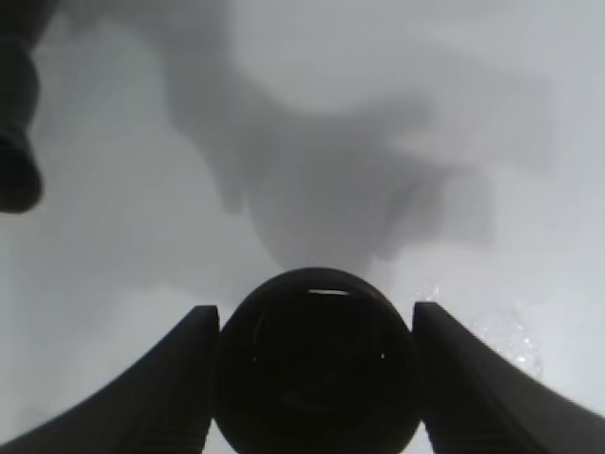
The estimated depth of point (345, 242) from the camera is 18.3 centimetres.
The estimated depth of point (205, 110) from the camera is 18.5 centimetres.
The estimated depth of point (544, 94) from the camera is 16.7 centimetres.
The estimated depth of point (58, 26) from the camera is 18.7 centimetres.
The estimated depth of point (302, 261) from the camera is 18.6 centimetres.
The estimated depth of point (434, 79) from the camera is 16.9 centimetres.
